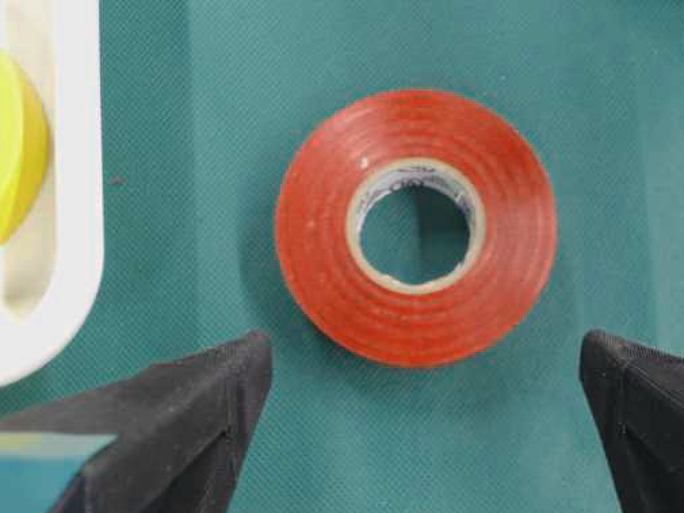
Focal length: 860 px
Input: How much distance separates the camera from the red roll at (514, 259)?
(A) 0.120 meters (B) 0.225 meters (C) 0.064 meters
Output: (B) 0.225 meters
Input: Does a 0.04 meters opening suffice to grasp the red roll at (514, 259) across its width?
(A) Yes (B) No
Output: (B) No
